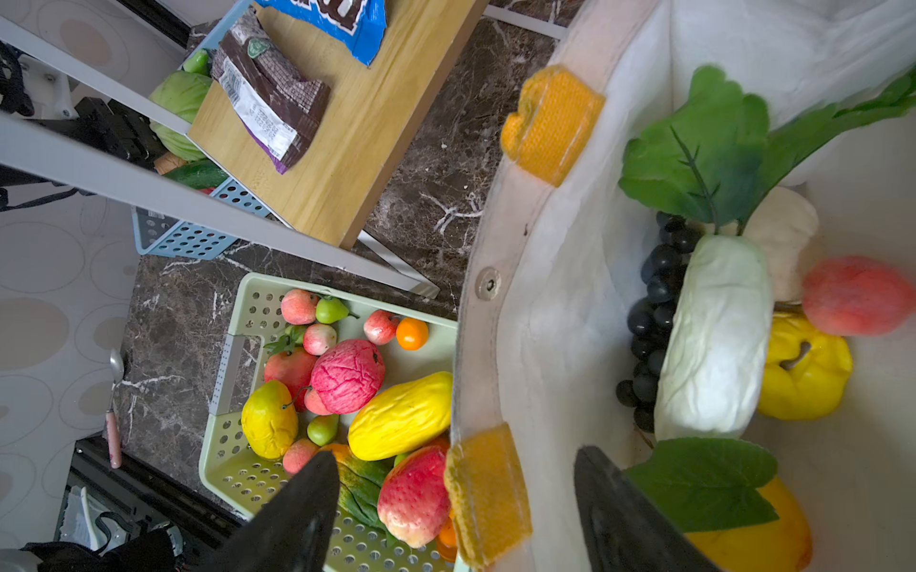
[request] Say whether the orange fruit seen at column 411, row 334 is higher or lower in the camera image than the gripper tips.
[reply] Higher
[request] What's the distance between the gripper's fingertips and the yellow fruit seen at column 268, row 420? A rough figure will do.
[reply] 11 inches
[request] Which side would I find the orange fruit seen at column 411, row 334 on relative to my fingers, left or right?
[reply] Left
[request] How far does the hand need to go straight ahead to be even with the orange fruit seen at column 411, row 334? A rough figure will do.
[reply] 8 inches
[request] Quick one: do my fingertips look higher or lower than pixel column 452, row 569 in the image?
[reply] Higher
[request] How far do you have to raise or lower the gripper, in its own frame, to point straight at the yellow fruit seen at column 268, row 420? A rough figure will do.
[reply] 6 inches down
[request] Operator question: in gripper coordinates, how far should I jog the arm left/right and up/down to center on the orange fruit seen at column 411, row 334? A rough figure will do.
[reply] 2 inches left / 4 inches down
